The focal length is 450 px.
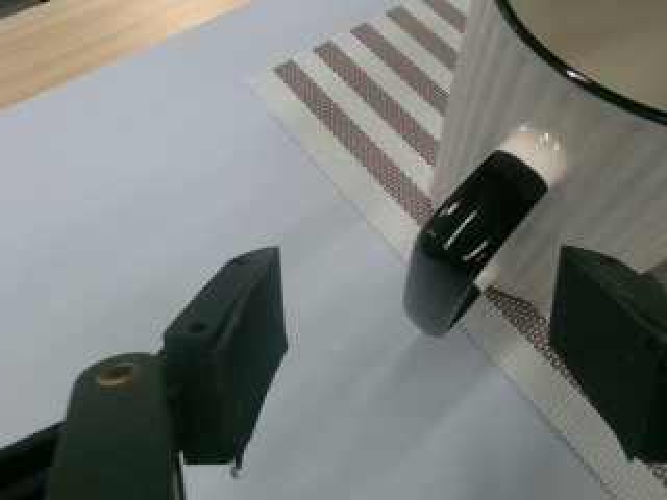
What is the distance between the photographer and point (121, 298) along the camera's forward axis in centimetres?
17.1

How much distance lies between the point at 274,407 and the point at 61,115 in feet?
0.54

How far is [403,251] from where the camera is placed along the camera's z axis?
0.566 feet

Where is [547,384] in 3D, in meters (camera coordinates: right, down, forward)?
(0.072, 0.046, 0.147)

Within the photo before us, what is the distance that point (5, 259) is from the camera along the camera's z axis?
0.596 ft

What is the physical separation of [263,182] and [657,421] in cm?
15.9

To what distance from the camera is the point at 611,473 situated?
134mm

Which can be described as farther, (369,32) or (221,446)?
(369,32)

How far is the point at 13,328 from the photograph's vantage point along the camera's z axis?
0.554 ft

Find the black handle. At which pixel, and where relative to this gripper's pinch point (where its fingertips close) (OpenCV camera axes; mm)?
[470, 244], offset (5, -9, -29)

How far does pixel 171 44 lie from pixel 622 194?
21.7 cm

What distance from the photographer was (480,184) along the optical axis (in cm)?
8.7

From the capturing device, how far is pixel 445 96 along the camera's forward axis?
0.21 meters

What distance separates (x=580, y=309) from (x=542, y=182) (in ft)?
0.09

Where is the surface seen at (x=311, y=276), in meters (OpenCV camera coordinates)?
(-0.008, 0.010, 0.171)

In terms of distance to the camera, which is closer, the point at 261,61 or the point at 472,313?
the point at 472,313

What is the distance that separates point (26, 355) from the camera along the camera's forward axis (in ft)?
0.54

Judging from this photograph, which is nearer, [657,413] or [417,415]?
[657,413]
